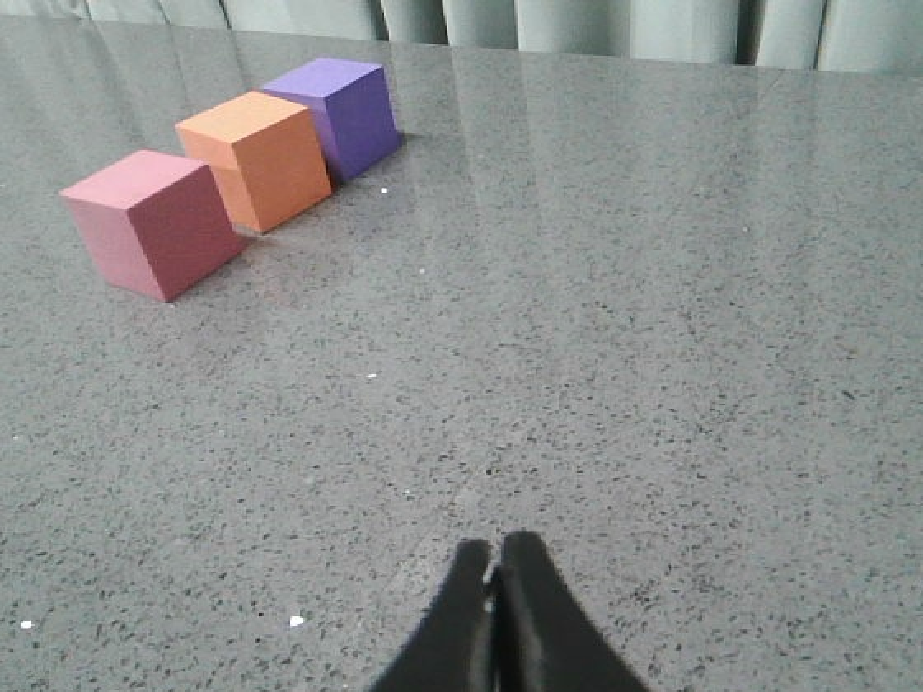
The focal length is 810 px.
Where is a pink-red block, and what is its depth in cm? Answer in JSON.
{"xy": [150, 218], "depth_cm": 44.1}
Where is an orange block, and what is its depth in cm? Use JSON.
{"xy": [257, 139], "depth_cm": 48.7}
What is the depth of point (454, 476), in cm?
33.1
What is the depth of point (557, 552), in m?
0.30
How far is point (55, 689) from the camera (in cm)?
27.7
